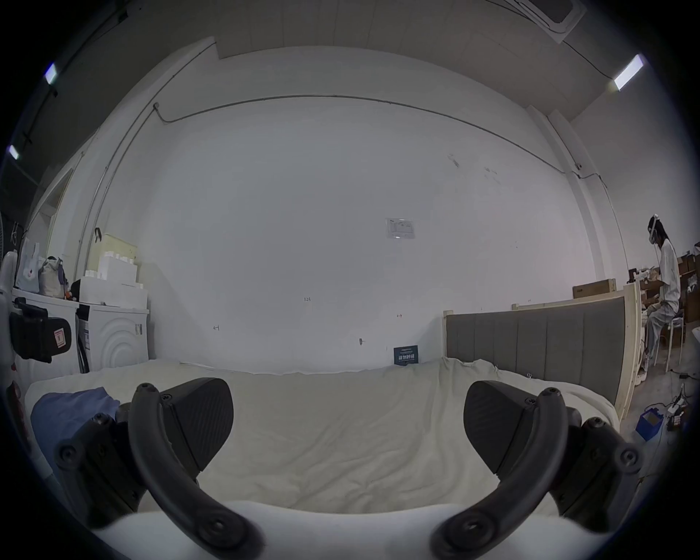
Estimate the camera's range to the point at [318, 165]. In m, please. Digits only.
1.505
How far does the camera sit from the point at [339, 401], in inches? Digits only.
28.0
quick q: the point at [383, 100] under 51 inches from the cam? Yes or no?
No
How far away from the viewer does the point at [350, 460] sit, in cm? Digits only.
35.5
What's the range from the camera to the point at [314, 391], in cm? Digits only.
81.3
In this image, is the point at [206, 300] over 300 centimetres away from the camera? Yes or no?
No
